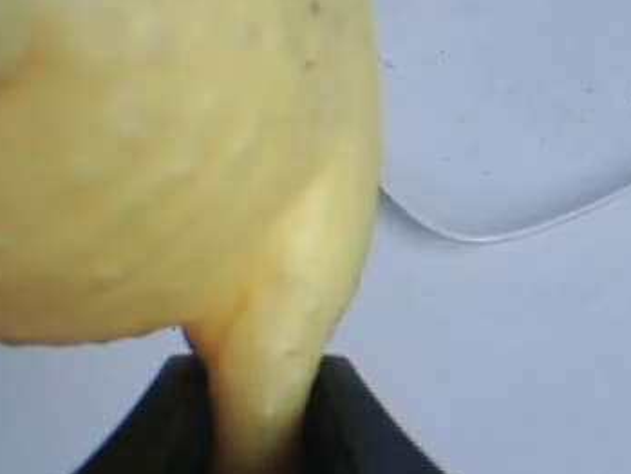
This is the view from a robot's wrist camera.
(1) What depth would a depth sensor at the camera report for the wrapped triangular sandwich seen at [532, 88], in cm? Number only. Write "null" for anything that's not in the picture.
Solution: null
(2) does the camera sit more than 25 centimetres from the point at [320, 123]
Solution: No.
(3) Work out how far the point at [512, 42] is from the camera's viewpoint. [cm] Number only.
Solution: 43.7
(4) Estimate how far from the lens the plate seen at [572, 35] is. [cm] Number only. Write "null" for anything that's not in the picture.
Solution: 43.8
